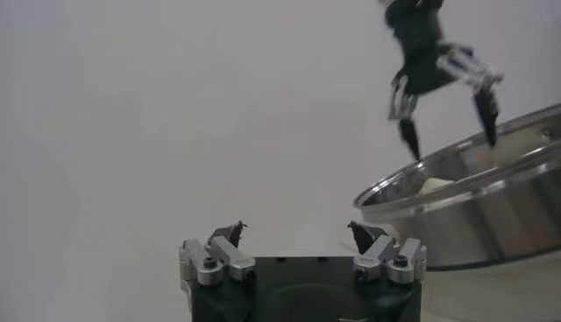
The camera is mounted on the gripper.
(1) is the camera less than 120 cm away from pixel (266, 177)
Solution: yes
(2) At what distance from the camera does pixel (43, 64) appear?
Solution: about 63.2 cm
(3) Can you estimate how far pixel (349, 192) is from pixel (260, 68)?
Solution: about 35.2 cm
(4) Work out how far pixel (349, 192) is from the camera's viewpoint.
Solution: about 66.5 cm
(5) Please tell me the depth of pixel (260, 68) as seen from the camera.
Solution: about 67.0 cm
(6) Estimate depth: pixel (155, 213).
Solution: about 63.3 cm
